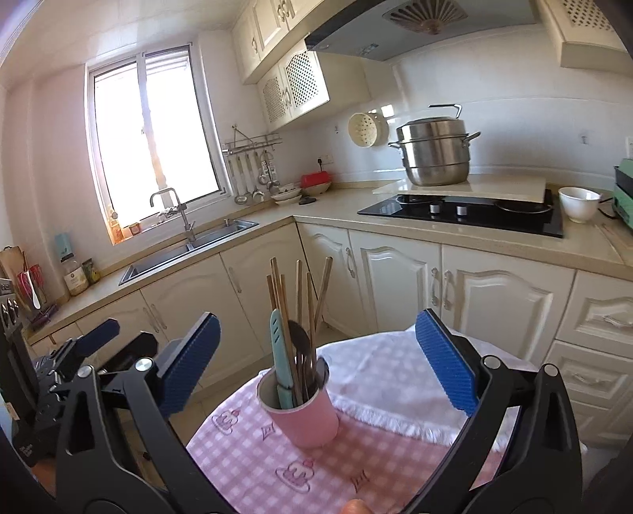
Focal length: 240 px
<question>Need to know if the white towel @ (391, 379) is further from the camera than point (507, 319).
A. Yes
B. No</question>
<answer>B</answer>
<question>What's the distance to point (501, 282) from the camera position?
A. 23cm
B. 50cm
C. 10cm</question>
<answer>B</answer>
<question>Please give distance of point (465, 295) from point (181, 289).
A. 112cm
B. 70cm</question>
<answer>A</answer>
<question>Can you measure the white towel @ (391, 379) to point (125, 226)?
A. 51cm
B. 171cm
C. 93cm</question>
<answer>B</answer>
<question>Let me know the depth of point (465, 295).
A. 99cm
B. 61cm</question>
<answer>B</answer>
<question>I'm checking: point (131, 178) further than 50cm from the camera?
A. No
B. Yes</question>
<answer>B</answer>
<question>Would you say point (131, 208) lies more than 250cm from where the camera is?
A. Yes
B. No</question>
<answer>B</answer>
<question>Which sits closer to the camera, point (181, 289) or point (125, 226), in this frame?
A. point (125, 226)
B. point (181, 289)</question>
<answer>B</answer>
